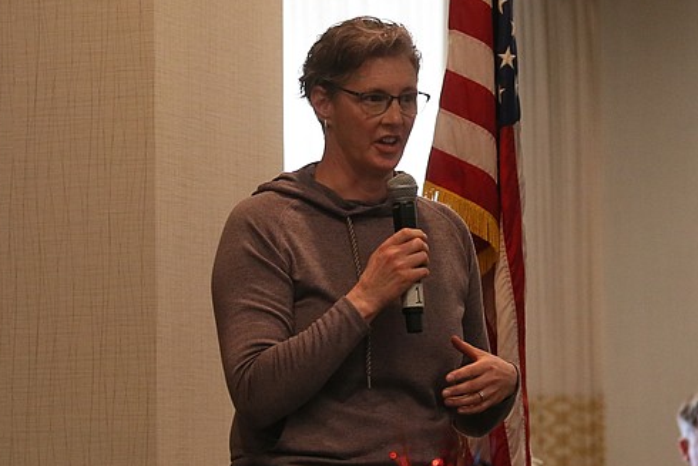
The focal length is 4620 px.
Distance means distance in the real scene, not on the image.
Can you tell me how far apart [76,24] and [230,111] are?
429 mm

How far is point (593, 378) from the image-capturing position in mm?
16518

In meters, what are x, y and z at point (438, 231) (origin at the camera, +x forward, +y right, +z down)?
(6.24, 0.12, 0.00)

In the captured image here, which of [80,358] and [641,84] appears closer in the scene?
[80,358]

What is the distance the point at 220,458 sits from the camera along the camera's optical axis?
324 inches

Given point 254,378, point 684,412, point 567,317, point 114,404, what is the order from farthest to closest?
1. point 567,317
2. point 684,412
3. point 114,404
4. point 254,378

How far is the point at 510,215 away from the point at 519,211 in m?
0.13

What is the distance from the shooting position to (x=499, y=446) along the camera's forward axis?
7.98 metres

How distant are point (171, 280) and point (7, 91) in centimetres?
47

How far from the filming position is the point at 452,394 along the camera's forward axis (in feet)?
19.2

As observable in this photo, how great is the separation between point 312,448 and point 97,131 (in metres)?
2.33

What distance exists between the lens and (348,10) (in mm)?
13581

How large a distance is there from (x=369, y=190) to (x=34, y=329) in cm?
199

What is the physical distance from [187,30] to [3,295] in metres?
0.57

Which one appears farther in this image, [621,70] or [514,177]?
[621,70]

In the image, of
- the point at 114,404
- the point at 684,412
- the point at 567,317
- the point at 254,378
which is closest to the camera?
the point at 254,378

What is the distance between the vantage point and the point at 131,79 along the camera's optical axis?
8015 mm

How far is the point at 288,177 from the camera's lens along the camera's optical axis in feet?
20.1

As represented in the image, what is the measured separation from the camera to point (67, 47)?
811cm

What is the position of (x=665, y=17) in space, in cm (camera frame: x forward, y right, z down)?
(1691, 116, -79)

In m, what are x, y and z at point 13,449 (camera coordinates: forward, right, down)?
(8.07, -0.58, 0.38)

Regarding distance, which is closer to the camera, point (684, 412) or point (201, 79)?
point (201, 79)

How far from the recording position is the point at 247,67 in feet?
28.0
